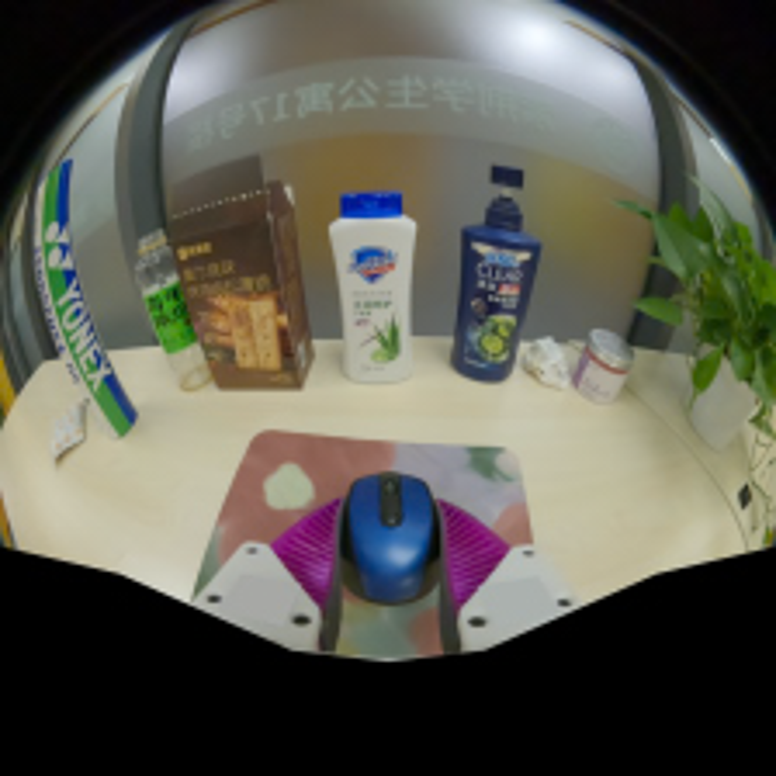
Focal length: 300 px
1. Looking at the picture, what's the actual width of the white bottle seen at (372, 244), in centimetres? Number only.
6.5
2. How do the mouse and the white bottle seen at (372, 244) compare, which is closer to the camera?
mouse
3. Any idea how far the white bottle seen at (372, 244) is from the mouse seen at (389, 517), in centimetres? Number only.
21.8
